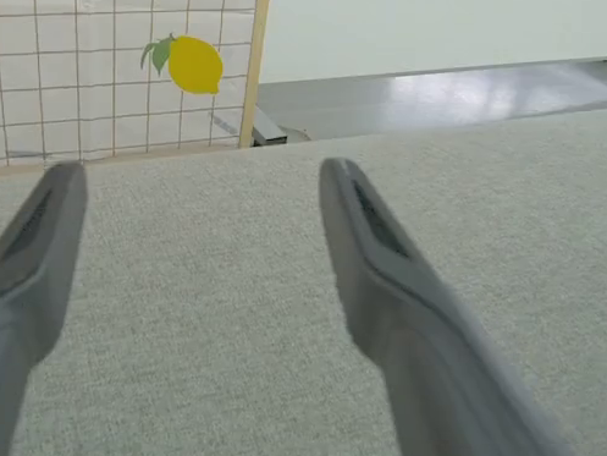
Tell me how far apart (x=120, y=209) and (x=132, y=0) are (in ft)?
1.77

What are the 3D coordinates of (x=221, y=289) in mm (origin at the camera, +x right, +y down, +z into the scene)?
(-32, 23, 236)

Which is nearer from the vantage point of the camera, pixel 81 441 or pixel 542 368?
pixel 81 441

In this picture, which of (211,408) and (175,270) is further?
(175,270)

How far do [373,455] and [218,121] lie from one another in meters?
0.74

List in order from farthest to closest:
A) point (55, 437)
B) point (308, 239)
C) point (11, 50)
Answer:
point (11, 50), point (308, 239), point (55, 437)

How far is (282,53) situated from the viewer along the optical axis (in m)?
1.05

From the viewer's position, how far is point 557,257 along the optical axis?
0.965 ft

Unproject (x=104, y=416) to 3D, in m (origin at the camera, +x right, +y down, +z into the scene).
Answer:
(-0.059, 0.056, 0.181)

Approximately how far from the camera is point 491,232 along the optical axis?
0.30 metres

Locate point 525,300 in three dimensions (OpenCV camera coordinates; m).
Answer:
(0.085, 0.027, 0.265)

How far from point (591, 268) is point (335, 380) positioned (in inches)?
5.56

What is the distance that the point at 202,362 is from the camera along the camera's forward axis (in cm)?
20.5

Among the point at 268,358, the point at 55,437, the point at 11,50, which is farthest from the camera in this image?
the point at 11,50

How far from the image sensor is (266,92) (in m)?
1.14

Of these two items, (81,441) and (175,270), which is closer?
(81,441)

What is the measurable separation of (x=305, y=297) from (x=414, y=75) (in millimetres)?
1085

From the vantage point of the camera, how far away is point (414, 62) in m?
1.21

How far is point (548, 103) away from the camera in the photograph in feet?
4.62

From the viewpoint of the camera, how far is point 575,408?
0.22 metres

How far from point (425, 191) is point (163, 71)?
565 mm

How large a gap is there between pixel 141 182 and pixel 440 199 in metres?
0.15

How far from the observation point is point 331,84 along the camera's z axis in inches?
46.35
